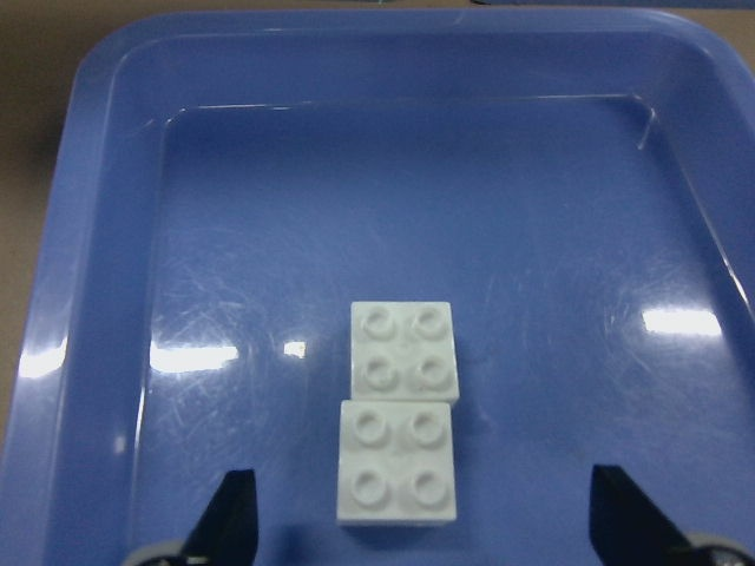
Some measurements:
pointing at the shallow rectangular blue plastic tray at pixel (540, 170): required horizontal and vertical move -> right: 5.6 cm; up: 9.7 cm
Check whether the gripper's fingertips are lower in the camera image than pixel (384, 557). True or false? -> false
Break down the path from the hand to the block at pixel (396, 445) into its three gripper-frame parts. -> left: 0.7 cm; up: 1.2 cm; back: 0.4 cm
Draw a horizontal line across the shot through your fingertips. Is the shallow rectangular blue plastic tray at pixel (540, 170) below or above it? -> above
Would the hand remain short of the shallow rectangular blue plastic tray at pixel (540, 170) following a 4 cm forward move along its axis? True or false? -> true
